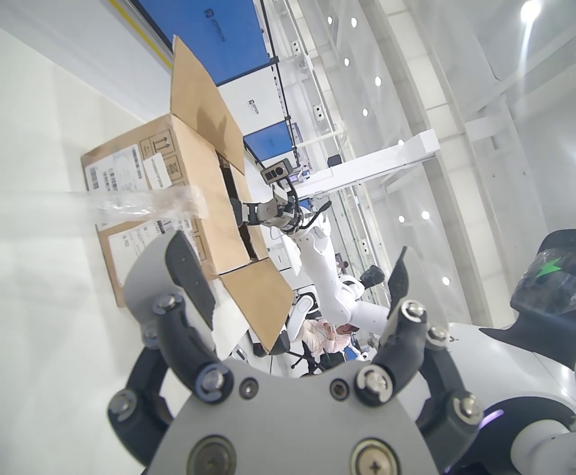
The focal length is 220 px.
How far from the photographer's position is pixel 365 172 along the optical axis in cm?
485.6

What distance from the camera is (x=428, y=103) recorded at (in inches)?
146.87

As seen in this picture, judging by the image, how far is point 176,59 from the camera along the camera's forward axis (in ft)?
0.911

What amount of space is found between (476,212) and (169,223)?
518.5 cm

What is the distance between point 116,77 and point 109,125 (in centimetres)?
151.8

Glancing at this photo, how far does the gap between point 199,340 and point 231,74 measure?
3.535 m

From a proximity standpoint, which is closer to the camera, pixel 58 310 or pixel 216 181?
pixel 58 310

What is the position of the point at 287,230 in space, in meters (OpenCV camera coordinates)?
(-0.014, -0.018, 0.500)

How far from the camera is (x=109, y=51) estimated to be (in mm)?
1268

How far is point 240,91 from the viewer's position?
3034 mm

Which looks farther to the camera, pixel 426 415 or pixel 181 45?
pixel 181 45

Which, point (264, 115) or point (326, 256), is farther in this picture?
point (264, 115)

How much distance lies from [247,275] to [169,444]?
306mm

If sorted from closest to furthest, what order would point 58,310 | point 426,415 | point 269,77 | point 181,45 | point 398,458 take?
1. point 398,458
2. point 426,415
3. point 58,310
4. point 181,45
5. point 269,77

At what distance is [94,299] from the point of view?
10.46 inches

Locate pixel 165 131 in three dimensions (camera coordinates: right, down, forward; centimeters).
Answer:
(-16.6, -13.7, 26.9)

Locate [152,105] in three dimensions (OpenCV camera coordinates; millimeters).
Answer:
(-1132, -1060, 1639)

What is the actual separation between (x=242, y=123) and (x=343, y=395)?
4352mm

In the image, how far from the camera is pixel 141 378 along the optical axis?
6.9cm

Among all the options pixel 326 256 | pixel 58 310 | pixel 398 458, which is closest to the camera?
pixel 398 458

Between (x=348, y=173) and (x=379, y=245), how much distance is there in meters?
2.561

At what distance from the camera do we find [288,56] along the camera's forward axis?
4.981 m

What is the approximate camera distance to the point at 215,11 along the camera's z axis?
1884 mm
